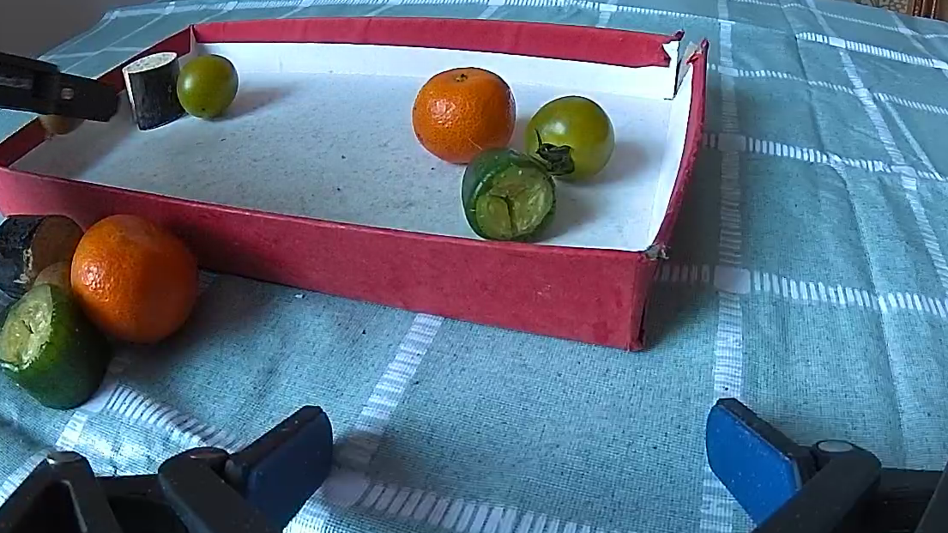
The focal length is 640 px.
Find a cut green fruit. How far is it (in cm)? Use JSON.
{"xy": [505, 187], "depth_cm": 20.9}
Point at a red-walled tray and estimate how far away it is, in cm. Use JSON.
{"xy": [576, 287], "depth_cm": 16.9}
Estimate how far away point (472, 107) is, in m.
0.245
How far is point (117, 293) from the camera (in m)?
0.158
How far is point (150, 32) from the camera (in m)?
0.496
